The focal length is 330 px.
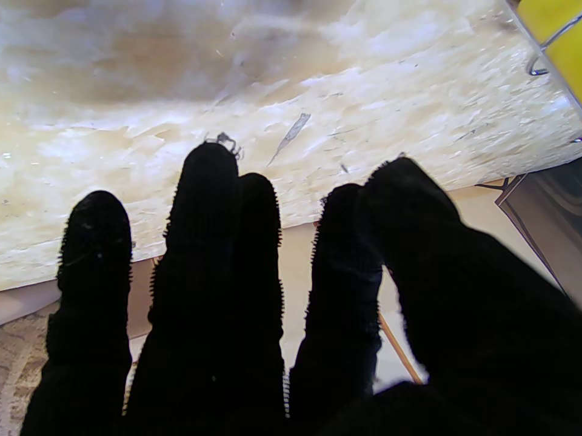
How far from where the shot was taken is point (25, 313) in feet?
1.033

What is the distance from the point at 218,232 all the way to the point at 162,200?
0.187 m

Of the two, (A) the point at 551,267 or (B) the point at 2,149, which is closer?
(B) the point at 2,149

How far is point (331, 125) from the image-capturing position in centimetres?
23.1

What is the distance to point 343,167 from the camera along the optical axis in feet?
1.075

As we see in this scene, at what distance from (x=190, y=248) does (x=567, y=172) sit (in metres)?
0.931

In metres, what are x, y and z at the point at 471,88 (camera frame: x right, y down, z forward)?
(0.128, -0.094, 0.254)

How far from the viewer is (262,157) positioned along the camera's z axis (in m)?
0.241

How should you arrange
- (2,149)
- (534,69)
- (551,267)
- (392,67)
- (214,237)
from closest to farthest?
(214,237) → (2,149) → (392,67) → (534,69) → (551,267)

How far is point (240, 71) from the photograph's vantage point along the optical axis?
14.7cm

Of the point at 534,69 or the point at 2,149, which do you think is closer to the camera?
the point at 2,149

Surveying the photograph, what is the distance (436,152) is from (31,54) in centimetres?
37.8

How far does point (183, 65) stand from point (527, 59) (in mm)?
234

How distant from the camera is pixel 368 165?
351mm

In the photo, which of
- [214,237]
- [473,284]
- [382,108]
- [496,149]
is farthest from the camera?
[496,149]

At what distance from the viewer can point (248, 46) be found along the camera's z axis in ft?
0.443

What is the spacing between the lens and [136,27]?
0.107 m

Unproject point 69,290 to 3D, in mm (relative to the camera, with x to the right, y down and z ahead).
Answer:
(-64, 21, 88)

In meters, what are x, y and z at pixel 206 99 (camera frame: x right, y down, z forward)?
(-0.041, -0.057, 0.155)

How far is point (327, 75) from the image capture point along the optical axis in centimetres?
17.5

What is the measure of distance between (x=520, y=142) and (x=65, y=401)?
56.5 cm

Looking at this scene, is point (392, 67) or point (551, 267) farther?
point (551, 267)

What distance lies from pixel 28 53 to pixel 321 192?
0.309m
